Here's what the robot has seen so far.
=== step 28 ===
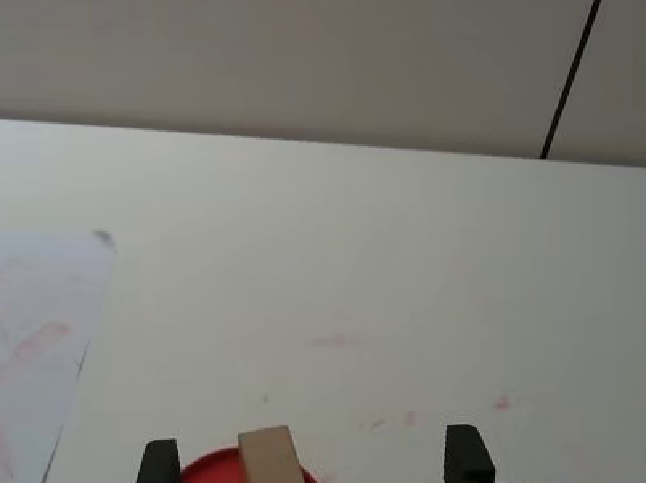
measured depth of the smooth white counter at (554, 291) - 13.4 inches.
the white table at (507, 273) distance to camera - 13.8 inches.
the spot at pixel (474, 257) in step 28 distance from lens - 14.1 inches.
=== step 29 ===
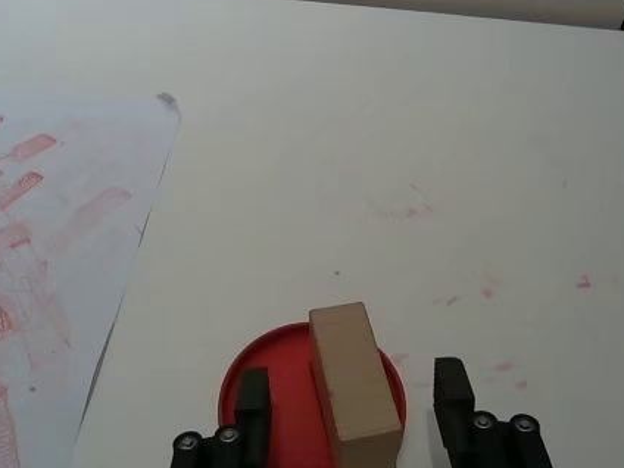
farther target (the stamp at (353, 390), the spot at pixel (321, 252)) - The spot at pixel (321, 252).
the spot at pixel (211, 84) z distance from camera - 12.7 inches.
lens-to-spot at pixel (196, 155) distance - 11.4 inches.
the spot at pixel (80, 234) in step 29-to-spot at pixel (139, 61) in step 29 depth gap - 3.1 inches.
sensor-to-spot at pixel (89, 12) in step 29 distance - 14.5 inches.
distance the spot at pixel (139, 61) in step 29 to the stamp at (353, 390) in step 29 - 9.8 inches.
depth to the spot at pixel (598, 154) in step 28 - 17.1 inches.
